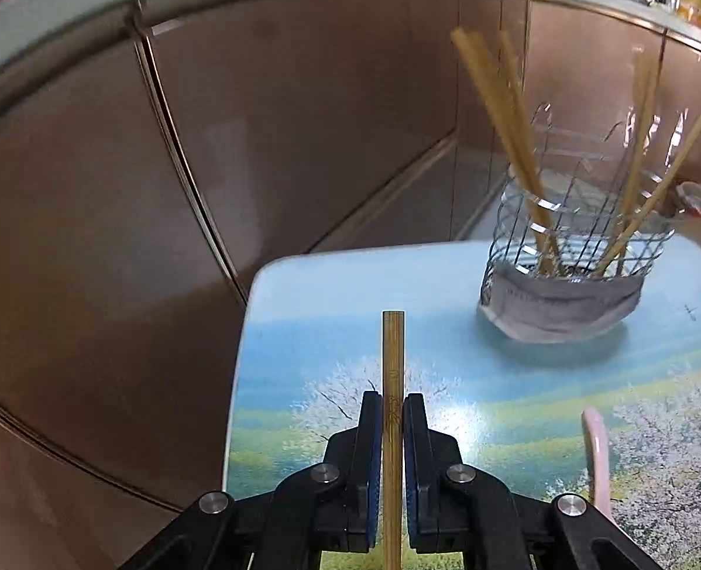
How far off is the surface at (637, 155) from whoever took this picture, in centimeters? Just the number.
19.0
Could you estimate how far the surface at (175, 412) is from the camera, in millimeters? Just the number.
335
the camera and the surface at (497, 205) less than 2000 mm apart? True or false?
True
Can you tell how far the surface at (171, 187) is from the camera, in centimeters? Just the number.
25.9
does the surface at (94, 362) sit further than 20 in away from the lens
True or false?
False
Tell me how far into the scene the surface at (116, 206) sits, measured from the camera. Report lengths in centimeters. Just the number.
22.3
